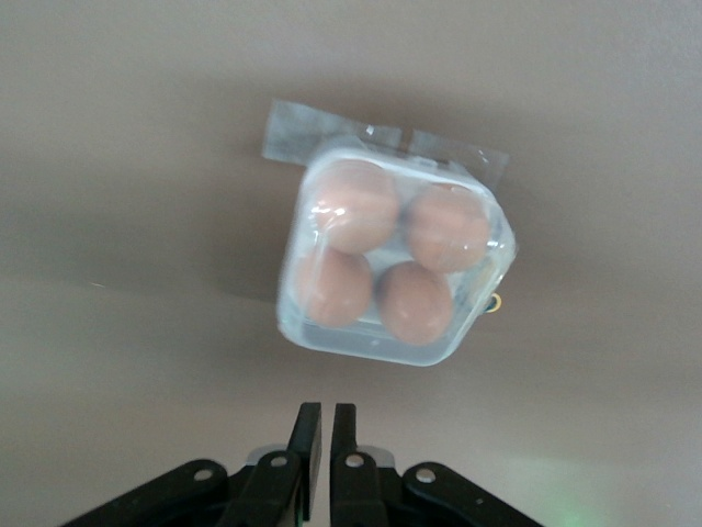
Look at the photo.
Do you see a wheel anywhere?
No
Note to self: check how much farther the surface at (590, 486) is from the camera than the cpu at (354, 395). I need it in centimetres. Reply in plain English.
No cpu in view, so I can't say.
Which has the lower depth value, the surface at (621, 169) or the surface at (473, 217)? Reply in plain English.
Measured from the camera, the closer of the surface at (621, 169) and the surface at (473, 217) is the surface at (473, 217).
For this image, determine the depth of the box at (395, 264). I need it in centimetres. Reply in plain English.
The estimated depth of the box at (395, 264) from the camera is 22.3 centimetres.
